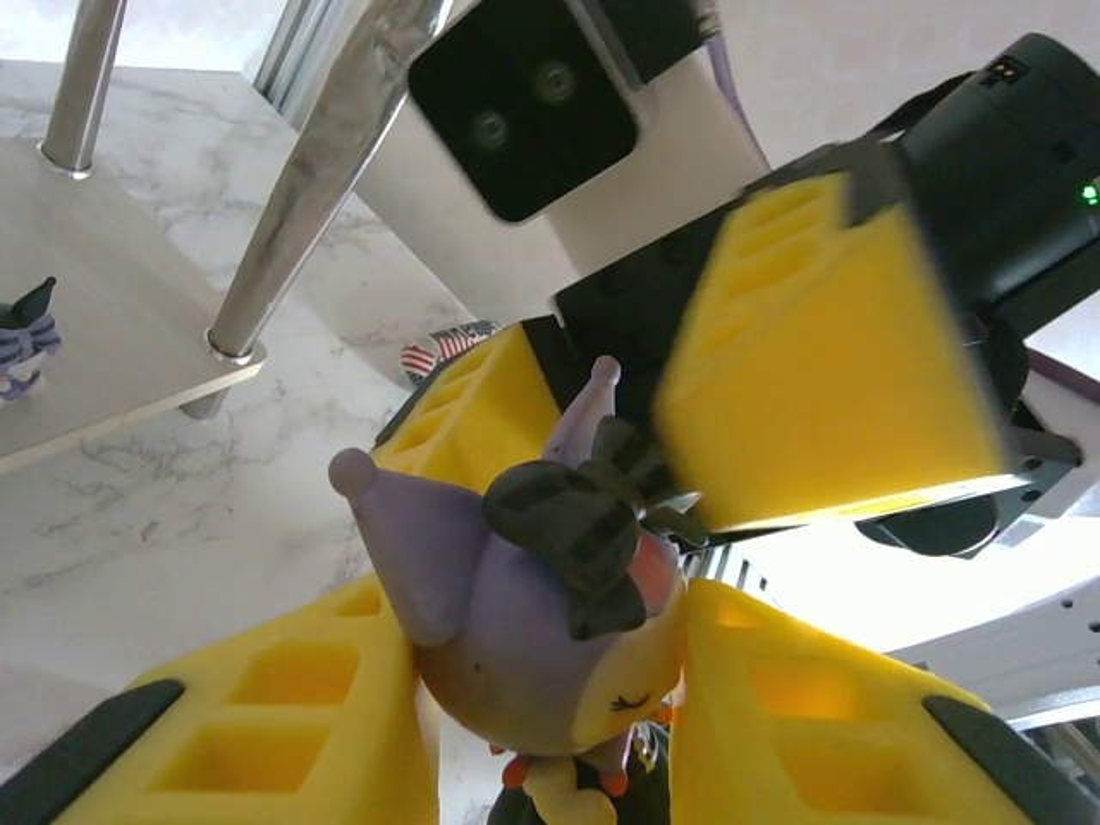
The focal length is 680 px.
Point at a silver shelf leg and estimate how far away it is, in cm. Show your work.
Position in the image: (365, 93)
Edges: (291, 157), (351, 187)
Span in the image = √((351 − 291)² + (187 − 157)²) = 67 px
Actual span ≈ 3.2 cm
Distance = focal length × actual span / span in the image = 680 × 3.2 / 67 = 32.5 cm
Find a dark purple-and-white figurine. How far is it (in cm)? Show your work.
Position in the image: (537, 588)
Edges: (416, 653), (664, 538)
Span in the image = √((664 − 416)² + (653 − 538)²) = 273 px
Actual span ≈ 3.1 cm
Distance = focal length × actual span / span in the image = 680 × 3.1 / 273 = 7.7 cm
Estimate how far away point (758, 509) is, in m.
0.070
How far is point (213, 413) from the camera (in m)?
0.449
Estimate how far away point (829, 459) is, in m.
0.072
